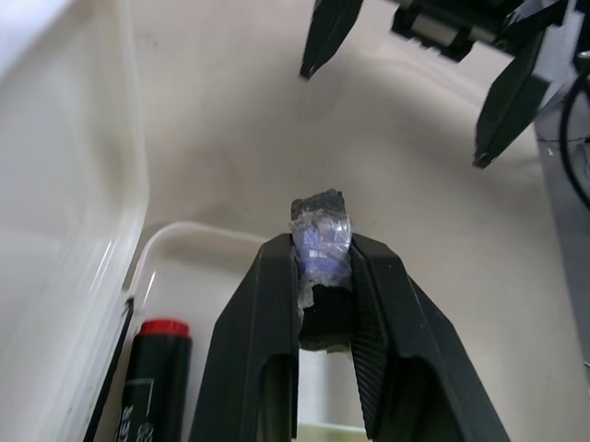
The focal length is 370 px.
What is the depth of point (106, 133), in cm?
15.1
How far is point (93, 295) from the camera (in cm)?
12.5
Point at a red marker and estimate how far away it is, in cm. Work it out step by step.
Pixel: (155, 378)
Endpoints: (125, 378), (186, 385)
Apparent size = √((186 − 125)² + (385 − 378)²) = 61 px
Actual size ≈ 1.9 cm
Depth = focal length × actual size ÷ apparent size = 370 × 1.9 ÷ 61 = 11.5 cm
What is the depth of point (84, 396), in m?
0.11
